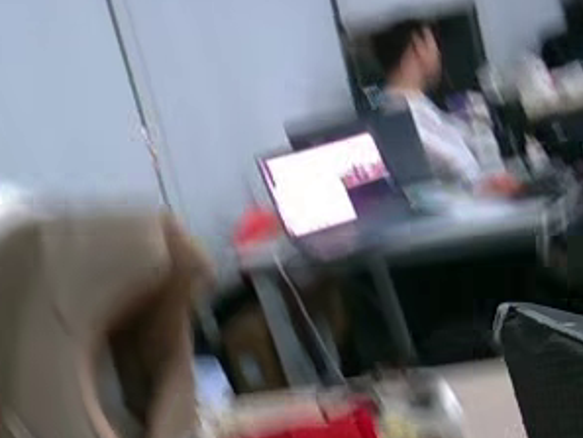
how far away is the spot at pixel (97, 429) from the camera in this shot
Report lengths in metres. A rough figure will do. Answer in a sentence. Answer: Looking through the camera, the spot at pixel (97, 429) is about 0.21 metres away.
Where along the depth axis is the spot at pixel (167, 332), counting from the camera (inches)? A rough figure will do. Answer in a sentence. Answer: From the lens, the spot at pixel (167, 332) is about 10 inches away.
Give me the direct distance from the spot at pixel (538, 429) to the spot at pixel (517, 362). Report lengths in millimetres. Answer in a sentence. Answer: The estimated distance from the spot at pixel (517, 362) to the spot at pixel (538, 429) is 9 millimetres.
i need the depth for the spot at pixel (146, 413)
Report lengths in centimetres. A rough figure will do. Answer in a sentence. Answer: Relative to the camera, the spot at pixel (146, 413) sits at a depth of 26 centimetres.
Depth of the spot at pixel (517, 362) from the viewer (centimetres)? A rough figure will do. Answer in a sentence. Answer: The distance between the lens and the spot at pixel (517, 362) is 10 centimetres.
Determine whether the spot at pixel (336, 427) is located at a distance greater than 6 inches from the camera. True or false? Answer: true
